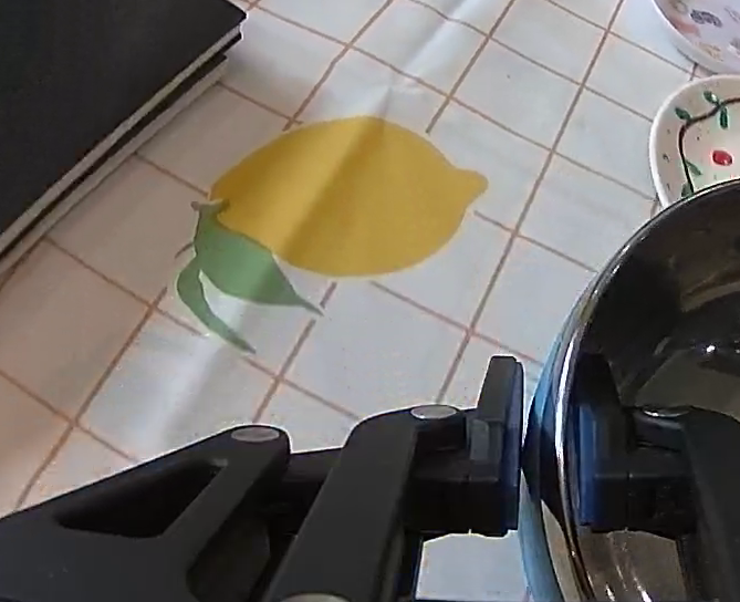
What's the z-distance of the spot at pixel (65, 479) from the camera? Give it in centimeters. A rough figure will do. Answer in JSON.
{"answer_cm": 23}
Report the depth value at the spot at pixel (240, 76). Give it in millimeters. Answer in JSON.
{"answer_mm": 320}
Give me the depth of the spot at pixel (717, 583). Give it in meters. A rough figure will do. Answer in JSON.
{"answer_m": 0.07}
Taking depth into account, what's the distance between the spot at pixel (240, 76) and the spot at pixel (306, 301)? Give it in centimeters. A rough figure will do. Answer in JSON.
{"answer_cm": 10}
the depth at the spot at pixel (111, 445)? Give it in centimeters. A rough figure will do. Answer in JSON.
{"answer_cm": 24}
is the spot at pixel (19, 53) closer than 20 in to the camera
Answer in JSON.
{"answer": true}
